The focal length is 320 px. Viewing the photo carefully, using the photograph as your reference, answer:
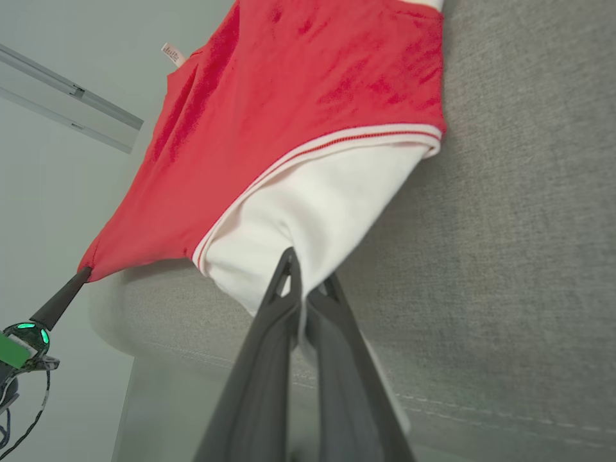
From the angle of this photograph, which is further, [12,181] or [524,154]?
[12,181]

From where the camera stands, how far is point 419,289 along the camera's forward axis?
128 mm

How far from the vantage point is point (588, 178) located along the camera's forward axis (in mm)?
96

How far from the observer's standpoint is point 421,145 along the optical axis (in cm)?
12.0

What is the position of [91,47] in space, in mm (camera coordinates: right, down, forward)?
(-596, -508, 826)

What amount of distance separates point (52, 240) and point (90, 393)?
0.445 m

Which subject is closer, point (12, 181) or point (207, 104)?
point (207, 104)

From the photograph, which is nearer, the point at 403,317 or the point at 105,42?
the point at 403,317

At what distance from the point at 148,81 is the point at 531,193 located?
1.096m

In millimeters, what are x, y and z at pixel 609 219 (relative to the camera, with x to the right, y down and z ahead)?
(86, -3, 92)

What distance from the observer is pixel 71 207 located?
89.2cm

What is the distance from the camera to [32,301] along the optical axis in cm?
78.3

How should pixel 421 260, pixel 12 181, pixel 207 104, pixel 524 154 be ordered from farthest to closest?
pixel 12 181, pixel 207 104, pixel 421 260, pixel 524 154

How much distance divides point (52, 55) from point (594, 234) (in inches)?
47.98

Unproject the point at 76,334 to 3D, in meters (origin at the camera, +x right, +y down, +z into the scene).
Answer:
(-0.647, 0.290, 0.844)

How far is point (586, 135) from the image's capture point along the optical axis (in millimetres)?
97

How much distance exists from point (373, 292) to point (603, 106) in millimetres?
99

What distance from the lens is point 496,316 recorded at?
11.0 cm

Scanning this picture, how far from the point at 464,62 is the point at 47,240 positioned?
106.1 cm

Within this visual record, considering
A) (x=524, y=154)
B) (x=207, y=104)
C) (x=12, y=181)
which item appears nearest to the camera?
(x=524, y=154)

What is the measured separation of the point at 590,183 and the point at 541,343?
0.167 ft

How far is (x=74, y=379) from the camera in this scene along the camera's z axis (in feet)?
2.706

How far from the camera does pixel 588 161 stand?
96 mm
